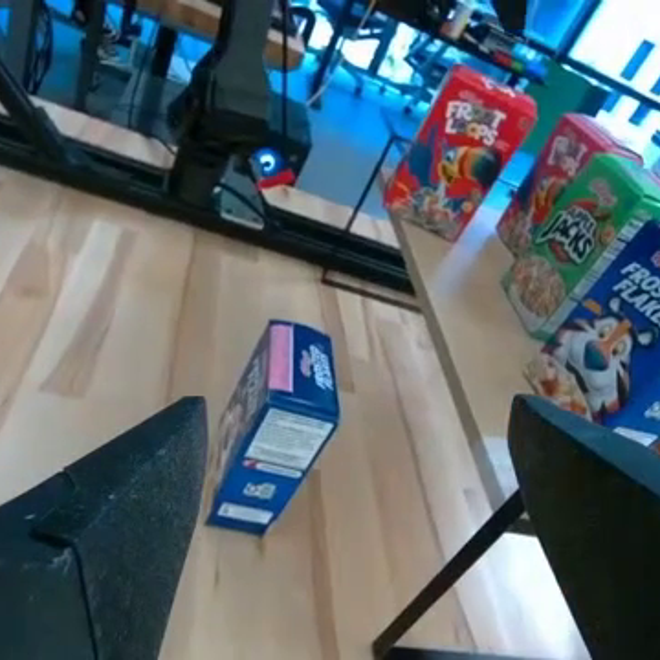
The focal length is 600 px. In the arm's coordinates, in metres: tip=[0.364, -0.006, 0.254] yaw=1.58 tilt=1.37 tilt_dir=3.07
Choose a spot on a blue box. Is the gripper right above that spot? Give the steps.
Blue box: at (275, 422)
Going straight down, the gripper lands: below the picture
Error right in the picture ≈ 0.024 m
Error up in the picture ≈ 0.160 m
Picture right, in the arm's axes = (cos(yaw), sin(yaw)) = (cos(1.58), sin(1.58)) = (-0.009, 1.000)
Picture up, in the arm's axes = (-sin(yaw), cos(yaw)) = (-1.000, -0.009)
Move = error right · picture right + error up · picture up = 0.024 · (-0.009, 1.000) + 0.160 · (-1.000, -0.009) = (-0.160, 0.023) m
Target = tip + move = (0.364, -0.006) + (-0.160, 0.023) = (0.204, 0.017) m
Length of the move = √((-0.160)² + 0.023²) = 0.162 m
Lined up (within 0.02 m)? 0.162 ≥ 0.02, so no
